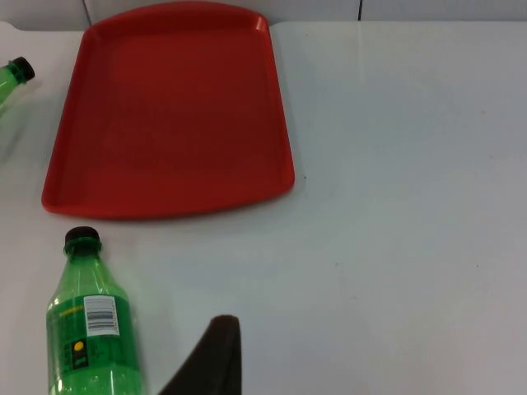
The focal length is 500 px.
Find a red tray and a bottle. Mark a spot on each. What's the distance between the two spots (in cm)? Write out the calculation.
Red tray: pixel (173, 131), depth: about 58.6 cm
Bottle: pixel (92, 357), depth: about 35.7 cm
Gap in the image plane: about 19.8 cm
Depth gap = 58.6 - 35.7 = 22.9 cm
Straight-line distance = sqrt(gap in the image plane^2 + depth gap^2) = sqrt(19.8^2 + 22.9^2) = 30.3 cm
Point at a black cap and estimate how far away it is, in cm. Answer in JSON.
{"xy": [26, 73], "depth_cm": 62.5}
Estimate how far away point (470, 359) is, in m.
0.398
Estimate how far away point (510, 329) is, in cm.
41.3
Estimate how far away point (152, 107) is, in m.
0.615
